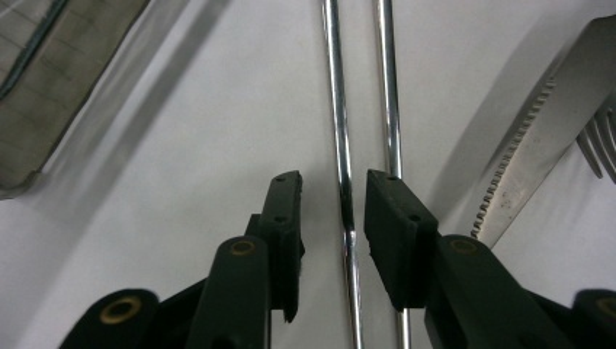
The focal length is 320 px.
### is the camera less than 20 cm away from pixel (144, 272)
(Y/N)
Y

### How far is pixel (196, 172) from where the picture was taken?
11.9 cm

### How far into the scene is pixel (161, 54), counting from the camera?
11.8 cm

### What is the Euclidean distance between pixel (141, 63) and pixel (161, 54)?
0.8 cm

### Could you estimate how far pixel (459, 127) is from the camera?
12.2 cm

